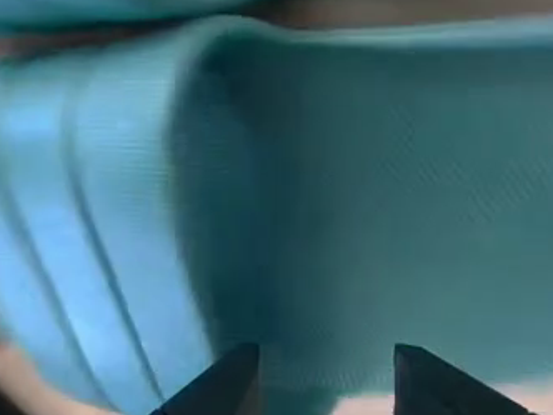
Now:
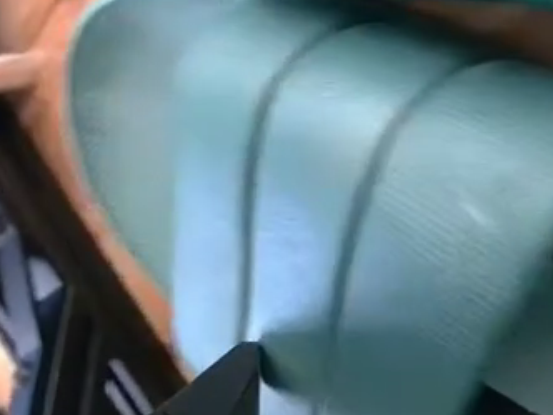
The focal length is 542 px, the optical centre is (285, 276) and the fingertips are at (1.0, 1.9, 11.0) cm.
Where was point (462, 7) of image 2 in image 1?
[87, 34]
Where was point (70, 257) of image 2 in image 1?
out of view
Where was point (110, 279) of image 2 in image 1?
out of view
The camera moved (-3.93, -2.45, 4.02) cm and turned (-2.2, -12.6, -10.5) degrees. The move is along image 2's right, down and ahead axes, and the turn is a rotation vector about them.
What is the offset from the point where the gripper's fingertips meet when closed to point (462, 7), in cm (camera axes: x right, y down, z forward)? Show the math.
In image 1: (87, 34)
Lens distortion: small
Without the rotation = (87, 34) rotated by (2.2, 12.6, 10.5) degrees = (258, -1)
Disparity in x = 258 - 462 = -204 px
Pixels from centre = 258 - 285 = -27 px
Depth = (focal length * move right - pixels from centre * move ahead) / disparity = (542 * (-3.93) - (-27) * 4.02) / (-204) = (-2130.06 - (-108.54)) / (-204) = -2021.52 / (-204) = 9.9 cm
Right of the camera = (x - centre x) * depth / focal length = (462 - 285) * 9.9 / 542 = 3.2 cm
Down from the camera = (y - centre y) * depth / focal length = (7 - 276) * 9.9 / 542 = -4.9 cm
From the fingertips = (right, down, depth) - fingertips = (3.2, -4.9, 9.9) - (1.0, 1.9, 11.0) = (2.2, -6.8, -1.1) cm
Between the fingers? no
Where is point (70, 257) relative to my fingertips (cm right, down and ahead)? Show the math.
In image 1: out of view, so can't triangulate
Depth by eye: about 19.4 cm
Right of the camera = (x - centre x) * depth / focal length = (70 - 285) * 19.4 / 542 = -7.7 cm
Down from the camera = (y - centre y) * depth / focal length = (257 - 276) * 19.4 / 542 = -0.7 cm
From the fingertips = (right, down, depth) - fingertips = (-7.7, -0.7, 19.4) - (1.0, 1.9, 11.0) = (-8.7, -2.6, 8.4) cm
Between the fingers? no
